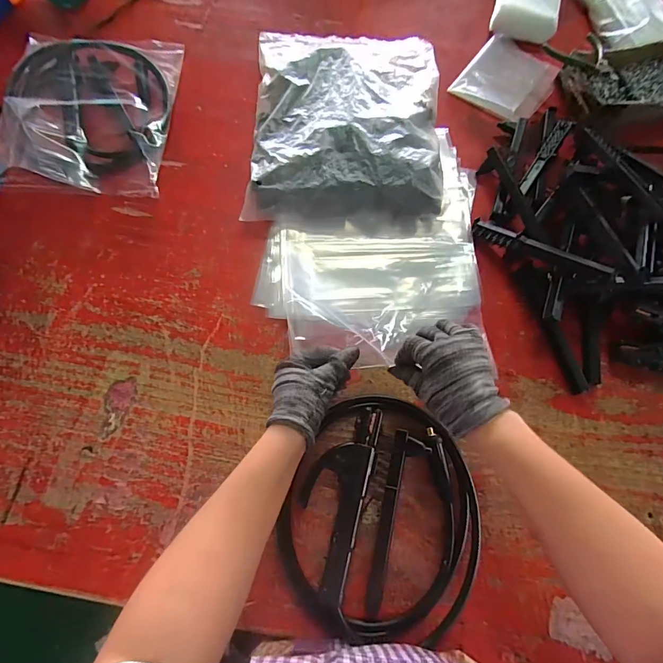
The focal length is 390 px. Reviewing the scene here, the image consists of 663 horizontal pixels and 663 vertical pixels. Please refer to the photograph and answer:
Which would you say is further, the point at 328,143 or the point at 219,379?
the point at 328,143

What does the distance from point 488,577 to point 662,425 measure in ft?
0.933

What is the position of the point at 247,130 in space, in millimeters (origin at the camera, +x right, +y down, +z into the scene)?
(-134, -324, 623)

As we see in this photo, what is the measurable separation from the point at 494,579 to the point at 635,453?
231 millimetres

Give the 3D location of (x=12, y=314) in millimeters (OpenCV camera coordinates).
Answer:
(-421, -23, 512)

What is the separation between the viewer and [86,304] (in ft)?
1.703

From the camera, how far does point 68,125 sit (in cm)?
59.0

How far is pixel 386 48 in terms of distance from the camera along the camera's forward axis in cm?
66.2

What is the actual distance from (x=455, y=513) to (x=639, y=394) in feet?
0.925

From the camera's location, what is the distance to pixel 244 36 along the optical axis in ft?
2.252

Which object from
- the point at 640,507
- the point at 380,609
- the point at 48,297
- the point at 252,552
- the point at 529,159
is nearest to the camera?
the point at 252,552

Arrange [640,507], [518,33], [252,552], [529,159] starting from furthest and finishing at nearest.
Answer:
1. [518,33]
2. [529,159]
3. [640,507]
4. [252,552]

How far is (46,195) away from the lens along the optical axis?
0.576 m

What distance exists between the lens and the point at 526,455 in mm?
331

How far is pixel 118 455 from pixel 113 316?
7.07 inches

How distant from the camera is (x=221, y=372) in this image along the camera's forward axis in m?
0.488

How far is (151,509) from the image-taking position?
432 mm

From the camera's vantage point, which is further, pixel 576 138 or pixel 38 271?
pixel 576 138

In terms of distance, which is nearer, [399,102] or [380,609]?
[380,609]

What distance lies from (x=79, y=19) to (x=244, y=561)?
93.6cm

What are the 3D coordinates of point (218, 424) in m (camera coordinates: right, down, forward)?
(-0.136, 0.112, 0.465)

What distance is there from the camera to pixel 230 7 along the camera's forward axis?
2.377 ft

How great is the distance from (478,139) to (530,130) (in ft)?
0.301
